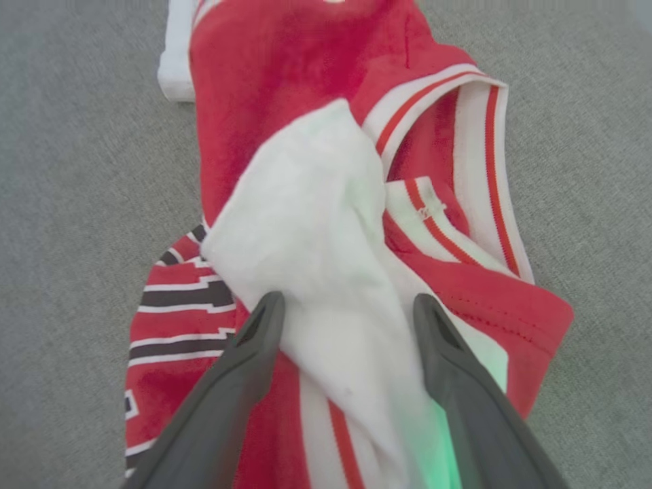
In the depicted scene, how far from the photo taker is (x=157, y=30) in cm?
17.1

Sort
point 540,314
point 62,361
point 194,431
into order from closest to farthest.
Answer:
point 194,431 < point 540,314 < point 62,361

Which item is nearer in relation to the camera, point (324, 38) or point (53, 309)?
point (324, 38)

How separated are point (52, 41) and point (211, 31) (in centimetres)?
13.0

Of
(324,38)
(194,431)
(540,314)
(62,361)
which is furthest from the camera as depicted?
(62,361)

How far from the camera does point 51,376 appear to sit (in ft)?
0.51

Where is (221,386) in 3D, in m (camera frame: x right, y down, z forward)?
(-0.022, 0.030, 0.072)

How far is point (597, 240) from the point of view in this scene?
151mm

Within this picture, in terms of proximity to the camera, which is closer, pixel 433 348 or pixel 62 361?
pixel 433 348

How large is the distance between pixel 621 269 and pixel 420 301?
124 mm

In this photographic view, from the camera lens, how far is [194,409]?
66mm

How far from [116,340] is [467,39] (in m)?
0.23

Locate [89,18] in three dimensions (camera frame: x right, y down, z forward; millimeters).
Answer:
(-124, -118, 175)

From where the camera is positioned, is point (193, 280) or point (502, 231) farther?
point (502, 231)

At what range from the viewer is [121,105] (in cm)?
16.6

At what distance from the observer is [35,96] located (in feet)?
0.56

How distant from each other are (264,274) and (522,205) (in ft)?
0.41

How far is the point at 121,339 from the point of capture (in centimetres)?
15.1

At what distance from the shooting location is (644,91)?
172 mm

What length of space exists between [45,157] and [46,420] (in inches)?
4.84

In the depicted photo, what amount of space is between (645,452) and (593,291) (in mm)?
74

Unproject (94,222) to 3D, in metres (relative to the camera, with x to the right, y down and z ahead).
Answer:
(-0.107, -0.010, 0.159)

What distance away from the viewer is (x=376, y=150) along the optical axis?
0.11 meters
